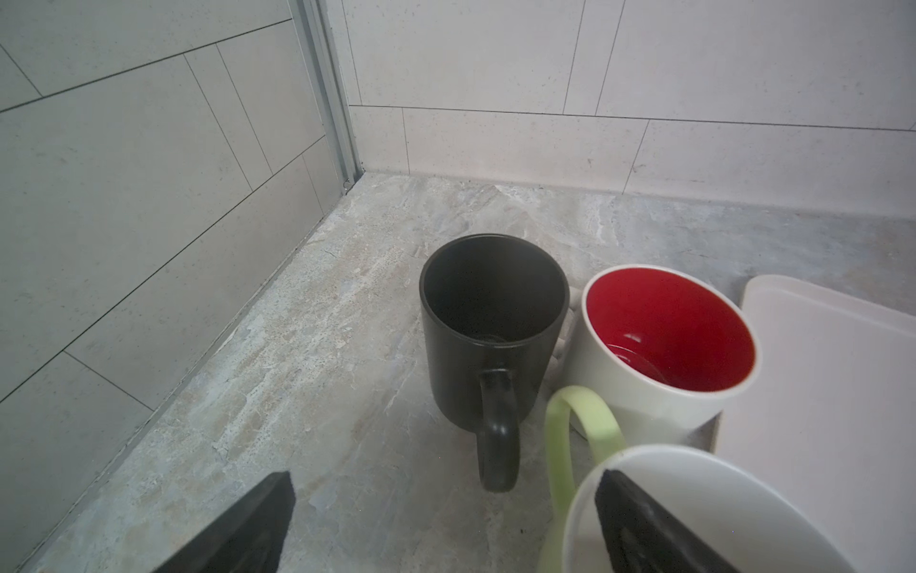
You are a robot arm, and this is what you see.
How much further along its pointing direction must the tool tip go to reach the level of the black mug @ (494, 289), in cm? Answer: 13.9 cm.
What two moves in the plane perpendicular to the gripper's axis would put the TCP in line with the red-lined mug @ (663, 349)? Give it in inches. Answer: The gripper should go 5.9 in right and 1.2 in down.
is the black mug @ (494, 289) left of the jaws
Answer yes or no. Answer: no
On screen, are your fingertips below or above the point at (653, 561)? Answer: In the photo, the fingertips are above the point at (653, 561).
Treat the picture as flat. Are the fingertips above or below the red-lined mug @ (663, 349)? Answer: The fingertips appear below the red-lined mug @ (663, 349) in the picture.
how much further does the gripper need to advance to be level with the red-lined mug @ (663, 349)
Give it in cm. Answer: Roughly 11.3 cm ahead of the tips.
